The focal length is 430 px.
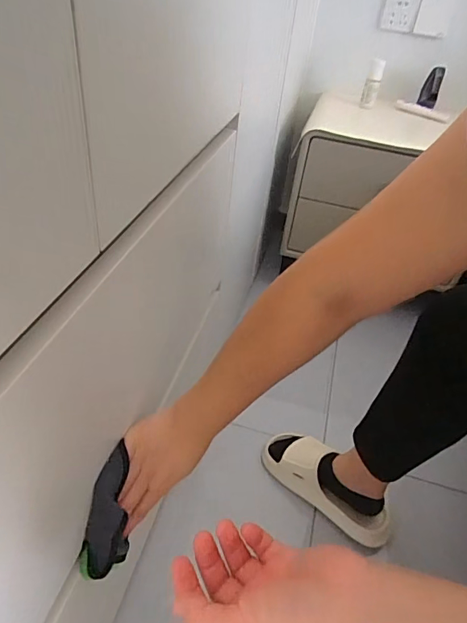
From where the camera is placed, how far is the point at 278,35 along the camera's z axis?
1067mm

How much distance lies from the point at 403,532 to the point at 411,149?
2.656 ft

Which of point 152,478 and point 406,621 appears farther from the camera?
point 152,478

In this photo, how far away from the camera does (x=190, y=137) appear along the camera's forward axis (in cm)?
109.7

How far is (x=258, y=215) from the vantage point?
3.862ft

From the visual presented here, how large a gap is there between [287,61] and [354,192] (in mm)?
387

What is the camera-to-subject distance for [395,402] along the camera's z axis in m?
0.676

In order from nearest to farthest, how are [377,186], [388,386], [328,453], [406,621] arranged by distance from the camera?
1. [406,621]
2. [388,386]
3. [328,453]
4. [377,186]

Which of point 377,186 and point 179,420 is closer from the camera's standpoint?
point 179,420

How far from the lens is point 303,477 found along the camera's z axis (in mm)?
824

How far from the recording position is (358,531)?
779 millimetres

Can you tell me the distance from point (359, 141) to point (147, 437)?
84.5 centimetres

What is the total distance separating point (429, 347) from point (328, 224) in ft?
2.166

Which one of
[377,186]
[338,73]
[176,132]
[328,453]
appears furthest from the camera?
[338,73]

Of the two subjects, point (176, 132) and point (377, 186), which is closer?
point (176, 132)

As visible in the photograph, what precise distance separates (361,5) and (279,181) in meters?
0.523

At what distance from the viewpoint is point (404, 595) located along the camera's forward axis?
0.226 meters

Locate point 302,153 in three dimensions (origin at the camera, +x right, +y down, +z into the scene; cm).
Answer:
(16.9, -38.7, 105.8)

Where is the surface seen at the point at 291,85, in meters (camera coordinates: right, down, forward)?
(0.166, -0.650, 1.246)

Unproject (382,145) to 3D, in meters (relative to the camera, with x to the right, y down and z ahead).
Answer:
(0.338, -0.378, 0.984)

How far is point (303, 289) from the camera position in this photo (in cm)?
36.4

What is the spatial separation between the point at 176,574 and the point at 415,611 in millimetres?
154

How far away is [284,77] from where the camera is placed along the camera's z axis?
3.792ft
